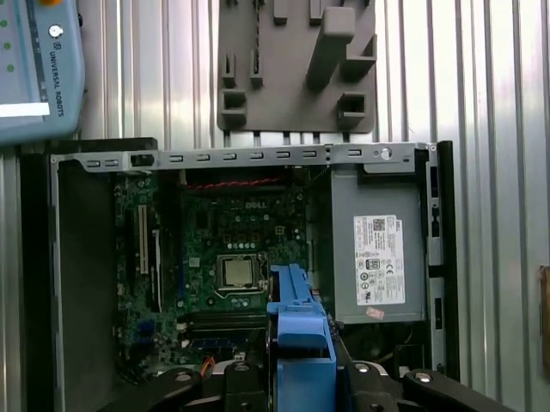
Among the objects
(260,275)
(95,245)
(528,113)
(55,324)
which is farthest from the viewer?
(528,113)

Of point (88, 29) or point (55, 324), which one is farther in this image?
point (88, 29)

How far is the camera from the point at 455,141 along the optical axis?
0.456 metres

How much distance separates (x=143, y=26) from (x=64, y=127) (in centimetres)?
17.1

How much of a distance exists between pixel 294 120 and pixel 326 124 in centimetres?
4.2

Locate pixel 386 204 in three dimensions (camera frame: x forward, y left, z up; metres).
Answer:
(0.296, -0.097, 0.005)

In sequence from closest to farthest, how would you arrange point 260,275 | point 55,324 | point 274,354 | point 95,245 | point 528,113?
1. point 274,354
2. point 55,324
3. point 95,245
4. point 260,275
5. point 528,113

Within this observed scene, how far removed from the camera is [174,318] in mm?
432

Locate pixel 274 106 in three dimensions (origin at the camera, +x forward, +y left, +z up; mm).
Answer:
(443, 1, 136)

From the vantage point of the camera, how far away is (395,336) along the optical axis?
1.379 feet

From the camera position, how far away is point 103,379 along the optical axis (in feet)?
1.264

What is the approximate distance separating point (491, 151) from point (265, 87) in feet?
1.041

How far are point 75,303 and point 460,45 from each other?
1.823 feet

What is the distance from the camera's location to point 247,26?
0.442 metres

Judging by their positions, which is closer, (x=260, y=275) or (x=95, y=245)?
(x=95, y=245)

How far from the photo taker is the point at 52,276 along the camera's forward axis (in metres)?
0.280

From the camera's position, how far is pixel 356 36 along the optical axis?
0.447 m

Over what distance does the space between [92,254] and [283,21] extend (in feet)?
1.202

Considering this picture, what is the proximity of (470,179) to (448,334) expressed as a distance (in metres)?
0.254

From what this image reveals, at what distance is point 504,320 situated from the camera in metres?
0.456

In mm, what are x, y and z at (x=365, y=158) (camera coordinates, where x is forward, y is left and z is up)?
(283, -75, 43)

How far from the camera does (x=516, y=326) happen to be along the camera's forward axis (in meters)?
0.456
